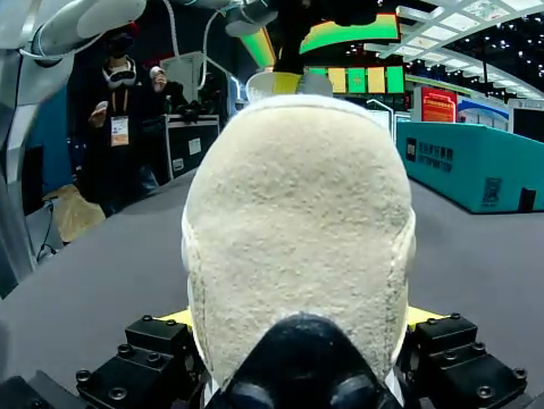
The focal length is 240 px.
Can you tell how far the spot at pixel column 424, row 111 is from the camera?
Answer: 559.6 cm from the camera.
Guess how far the spot at pixel column 368, row 293 is from the lens.
Answer: It's about 5.7 cm away.
what depth is the spot at pixel column 148, row 274 at
Answer: 19.9 cm, roughly.
